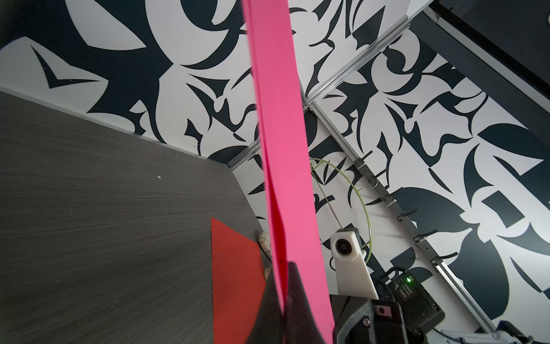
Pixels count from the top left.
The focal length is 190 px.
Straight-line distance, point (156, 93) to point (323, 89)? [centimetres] Roughly 63.7 cm.
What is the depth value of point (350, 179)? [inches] Roughly 30.4 in.
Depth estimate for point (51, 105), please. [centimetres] Roughly 33.4 cm.
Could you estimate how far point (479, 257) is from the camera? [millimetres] Roughly 609 mm.
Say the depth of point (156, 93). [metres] Roughly 0.449 m.
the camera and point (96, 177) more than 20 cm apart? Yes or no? Yes.
